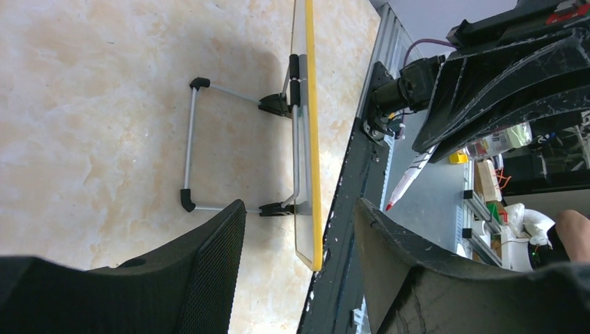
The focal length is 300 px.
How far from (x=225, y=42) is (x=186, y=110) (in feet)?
0.396

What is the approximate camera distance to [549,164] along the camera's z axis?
4.149 meters

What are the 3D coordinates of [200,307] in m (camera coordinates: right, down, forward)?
(-0.027, 0.038, 0.081)

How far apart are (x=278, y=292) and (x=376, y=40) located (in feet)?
1.945

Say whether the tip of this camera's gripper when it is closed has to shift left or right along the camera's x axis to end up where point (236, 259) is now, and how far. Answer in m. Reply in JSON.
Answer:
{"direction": "left", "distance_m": 0.027}

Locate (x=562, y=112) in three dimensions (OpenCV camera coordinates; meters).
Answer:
(0.176, -0.037, 0.200)

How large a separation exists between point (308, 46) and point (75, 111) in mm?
219

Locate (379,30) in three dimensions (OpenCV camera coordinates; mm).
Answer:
(191, -329, 719)

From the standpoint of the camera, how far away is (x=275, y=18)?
1.565 ft

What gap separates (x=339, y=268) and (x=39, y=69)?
435 mm

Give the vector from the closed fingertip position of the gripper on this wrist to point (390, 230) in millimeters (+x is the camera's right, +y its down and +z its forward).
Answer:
(30, 2, -48)

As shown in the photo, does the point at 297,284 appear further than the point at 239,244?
Yes

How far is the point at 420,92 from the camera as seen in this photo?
53.1cm

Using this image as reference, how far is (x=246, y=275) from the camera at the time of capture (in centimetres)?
36.2

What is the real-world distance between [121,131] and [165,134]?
42 millimetres

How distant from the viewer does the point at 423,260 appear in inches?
2.98

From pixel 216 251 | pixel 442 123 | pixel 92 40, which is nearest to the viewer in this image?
pixel 216 251

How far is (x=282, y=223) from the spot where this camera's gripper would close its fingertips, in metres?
0.272

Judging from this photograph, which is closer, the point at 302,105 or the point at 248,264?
the point at 302,105

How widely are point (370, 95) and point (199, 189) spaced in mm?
419

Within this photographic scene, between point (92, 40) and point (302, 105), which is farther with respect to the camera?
point (92, 40)

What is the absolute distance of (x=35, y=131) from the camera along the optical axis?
0.249 metres

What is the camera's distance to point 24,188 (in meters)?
0.238

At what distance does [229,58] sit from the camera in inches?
15.81

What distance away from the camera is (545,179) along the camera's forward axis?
3.823 meters

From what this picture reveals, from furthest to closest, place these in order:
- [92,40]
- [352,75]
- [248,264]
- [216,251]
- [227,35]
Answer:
[352,75], [227,35], [248,264], [92,40], [216,251]

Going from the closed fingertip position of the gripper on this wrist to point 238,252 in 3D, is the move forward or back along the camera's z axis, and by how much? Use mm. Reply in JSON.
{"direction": "back", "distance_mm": 19}
